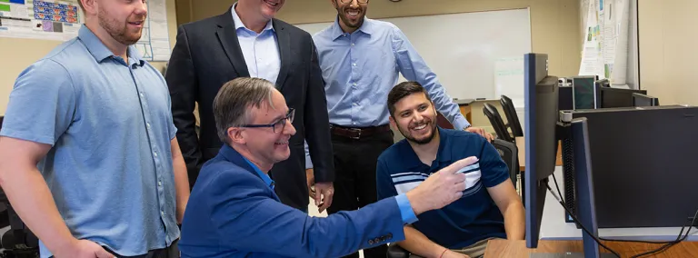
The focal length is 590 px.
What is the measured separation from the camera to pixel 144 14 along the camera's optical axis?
1632 millimetres

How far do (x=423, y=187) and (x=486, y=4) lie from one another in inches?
259

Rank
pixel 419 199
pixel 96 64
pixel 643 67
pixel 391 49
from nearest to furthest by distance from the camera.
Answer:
1. pixel 419 199
2. pixel 96 64
3. pixel 391 49
4. pixel 643 67

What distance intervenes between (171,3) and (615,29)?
4664mm

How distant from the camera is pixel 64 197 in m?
1.48

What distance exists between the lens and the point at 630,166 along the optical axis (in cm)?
154

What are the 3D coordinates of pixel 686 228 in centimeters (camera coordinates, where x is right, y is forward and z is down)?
(88, 154, 26)

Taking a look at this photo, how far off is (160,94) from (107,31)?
0.25 metres

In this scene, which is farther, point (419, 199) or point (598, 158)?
point (598, 158)

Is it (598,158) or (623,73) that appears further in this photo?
(623,73)

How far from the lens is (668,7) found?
3176mm

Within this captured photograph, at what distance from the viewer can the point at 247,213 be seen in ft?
4.20

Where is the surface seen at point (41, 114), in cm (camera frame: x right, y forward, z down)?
(-72, 138, -3)

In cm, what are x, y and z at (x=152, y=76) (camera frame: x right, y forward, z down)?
(-58, 176, -15)

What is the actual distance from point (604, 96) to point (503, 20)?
13.3 feet

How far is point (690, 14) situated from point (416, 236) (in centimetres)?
171

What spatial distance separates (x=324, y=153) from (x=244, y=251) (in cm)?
99

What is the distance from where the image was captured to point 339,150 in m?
2.77

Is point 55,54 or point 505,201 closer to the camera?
point 55,54

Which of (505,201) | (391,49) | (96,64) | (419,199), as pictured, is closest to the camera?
(419,199)

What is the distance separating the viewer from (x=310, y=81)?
2293 millimetres

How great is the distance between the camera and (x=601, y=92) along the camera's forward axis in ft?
12.0

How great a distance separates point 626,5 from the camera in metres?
4.17
